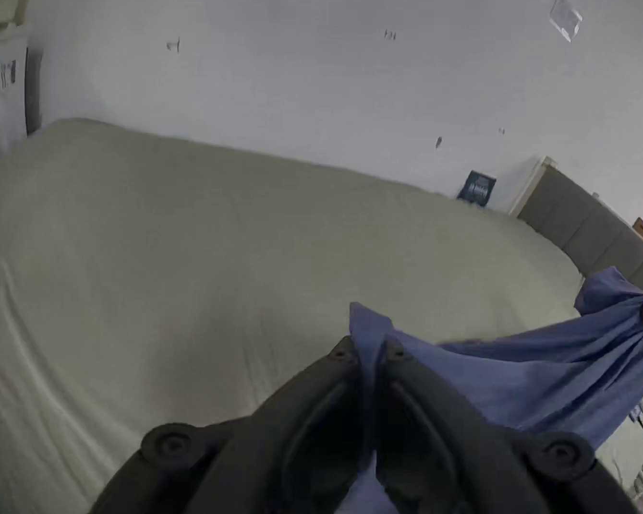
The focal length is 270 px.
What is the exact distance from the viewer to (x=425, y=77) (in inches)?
28.51

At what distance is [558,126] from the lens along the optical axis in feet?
2.76

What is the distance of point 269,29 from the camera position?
0.60 m

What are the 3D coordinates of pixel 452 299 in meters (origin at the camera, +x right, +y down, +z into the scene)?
(0.265, 0.093, 0.515)

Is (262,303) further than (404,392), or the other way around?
(262,303)

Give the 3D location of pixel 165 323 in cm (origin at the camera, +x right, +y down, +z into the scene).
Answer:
(-20.8, 9.0, 32.4)

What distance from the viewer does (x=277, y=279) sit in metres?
0.44

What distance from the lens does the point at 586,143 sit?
90.3 centimetres

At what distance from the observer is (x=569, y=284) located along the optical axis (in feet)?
2.19

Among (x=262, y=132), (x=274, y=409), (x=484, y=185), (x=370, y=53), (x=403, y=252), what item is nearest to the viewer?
(x=274, y=409)

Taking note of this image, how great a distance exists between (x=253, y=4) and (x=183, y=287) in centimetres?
76.3

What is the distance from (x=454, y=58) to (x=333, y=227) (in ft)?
2.40

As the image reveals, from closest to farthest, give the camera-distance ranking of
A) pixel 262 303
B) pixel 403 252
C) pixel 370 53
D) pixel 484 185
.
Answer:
1. pixel 262 303
2. pixel 403 252
3. pixel 370 53
4. pixel 484 185

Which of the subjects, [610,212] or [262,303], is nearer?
[262,303]

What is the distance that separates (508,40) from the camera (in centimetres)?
60.4

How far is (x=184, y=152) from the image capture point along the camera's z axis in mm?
661

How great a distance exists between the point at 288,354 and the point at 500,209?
128.1 cm

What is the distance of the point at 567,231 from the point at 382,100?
3.039 ft

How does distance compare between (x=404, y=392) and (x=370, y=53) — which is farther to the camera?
(x=370, y=53)

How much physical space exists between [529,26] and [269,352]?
1.30 metres

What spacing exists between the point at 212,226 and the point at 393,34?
2.478 feet

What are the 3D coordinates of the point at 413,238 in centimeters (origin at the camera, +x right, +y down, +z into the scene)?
(23.1, -4.5, 65.7)

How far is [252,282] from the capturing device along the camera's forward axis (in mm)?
422
